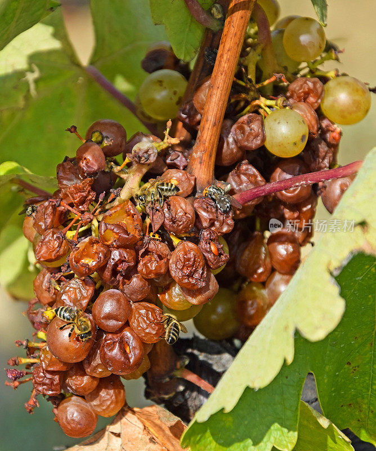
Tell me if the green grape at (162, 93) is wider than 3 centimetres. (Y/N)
N.
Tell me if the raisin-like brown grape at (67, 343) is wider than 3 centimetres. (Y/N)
N.
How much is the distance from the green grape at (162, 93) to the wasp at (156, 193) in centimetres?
Roughly 5.6 centimetres.
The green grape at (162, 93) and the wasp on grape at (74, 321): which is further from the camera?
The green grape.
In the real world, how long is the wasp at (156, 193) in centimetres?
Roughly 1.2 centimetres.
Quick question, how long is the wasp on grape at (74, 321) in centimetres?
Roughly 1.3 centimetres.
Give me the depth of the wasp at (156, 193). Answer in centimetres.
Roughly 20.6 centimetres.
